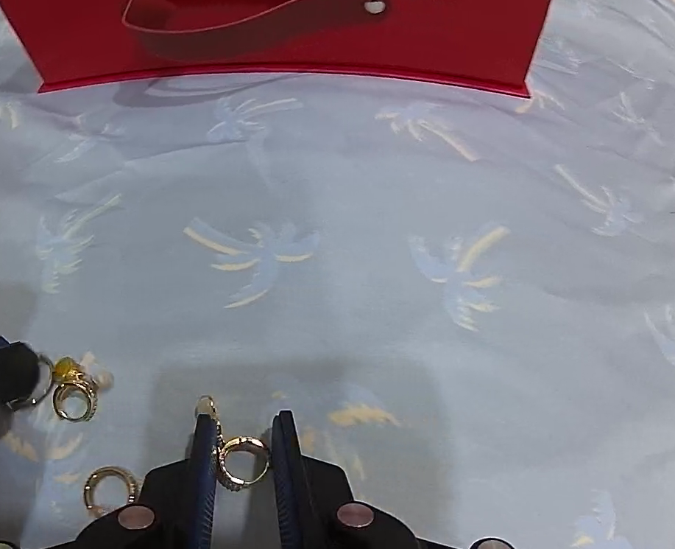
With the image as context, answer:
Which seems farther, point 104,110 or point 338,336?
point 104,110

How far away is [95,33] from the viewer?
224 millimetres

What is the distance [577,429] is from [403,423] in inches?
2.44

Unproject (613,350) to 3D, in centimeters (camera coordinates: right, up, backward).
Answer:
(10.7, -2.5, -15.0)

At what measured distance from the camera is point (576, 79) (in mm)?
276

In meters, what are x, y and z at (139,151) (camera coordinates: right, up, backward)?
(-0.095, 0.063, -0.205)

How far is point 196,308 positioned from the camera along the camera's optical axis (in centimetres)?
15.2

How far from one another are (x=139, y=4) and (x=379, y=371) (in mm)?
213

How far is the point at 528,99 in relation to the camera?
0.25 metres

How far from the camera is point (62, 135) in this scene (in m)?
0.22

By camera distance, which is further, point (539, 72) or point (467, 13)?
point (539, 72)

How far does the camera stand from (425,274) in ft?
0.54

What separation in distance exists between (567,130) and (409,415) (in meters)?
0.20

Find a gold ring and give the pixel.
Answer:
[244, 460]

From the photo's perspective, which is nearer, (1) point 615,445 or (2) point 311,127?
(1) point 615,445

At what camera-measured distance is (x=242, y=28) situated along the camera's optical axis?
0.20 m

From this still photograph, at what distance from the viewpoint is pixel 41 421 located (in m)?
0.12

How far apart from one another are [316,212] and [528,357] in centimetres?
9.7
